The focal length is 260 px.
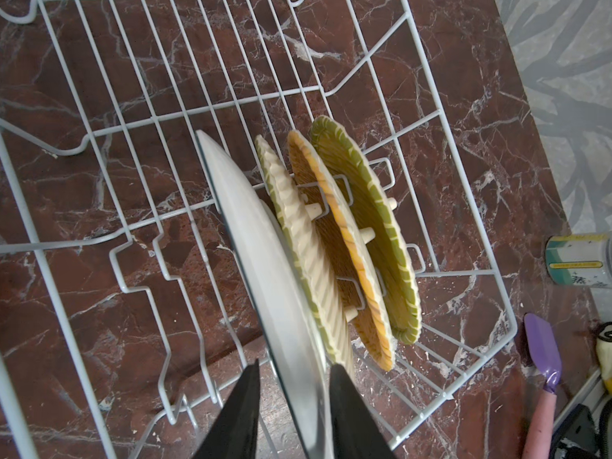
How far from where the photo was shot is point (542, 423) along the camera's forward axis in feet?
1.27

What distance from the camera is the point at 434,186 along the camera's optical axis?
39.1 cm

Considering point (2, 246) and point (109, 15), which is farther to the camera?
point (109, 15)

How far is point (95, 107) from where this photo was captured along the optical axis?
0.759 feet

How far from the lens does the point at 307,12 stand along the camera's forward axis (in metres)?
0.33

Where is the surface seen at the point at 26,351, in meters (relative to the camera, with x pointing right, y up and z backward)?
(-0.219, -0.089, -0.196)

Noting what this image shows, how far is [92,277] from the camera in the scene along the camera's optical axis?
0.22 m

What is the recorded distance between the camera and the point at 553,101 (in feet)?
1.77

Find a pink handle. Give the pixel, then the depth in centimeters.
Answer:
(542, 422), 38.9 centimeters

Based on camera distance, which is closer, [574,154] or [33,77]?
[33,77]

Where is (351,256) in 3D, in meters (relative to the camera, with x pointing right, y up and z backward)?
(0.022, -0.012, -0.132)

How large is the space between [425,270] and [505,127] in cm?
30.6

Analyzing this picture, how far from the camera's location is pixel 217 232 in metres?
0.26

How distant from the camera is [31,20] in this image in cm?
21.9

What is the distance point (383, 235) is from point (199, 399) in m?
0.22

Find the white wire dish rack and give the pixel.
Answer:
(474, 216)

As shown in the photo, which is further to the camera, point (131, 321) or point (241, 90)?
point (241, 90)

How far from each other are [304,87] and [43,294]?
0.32 meters
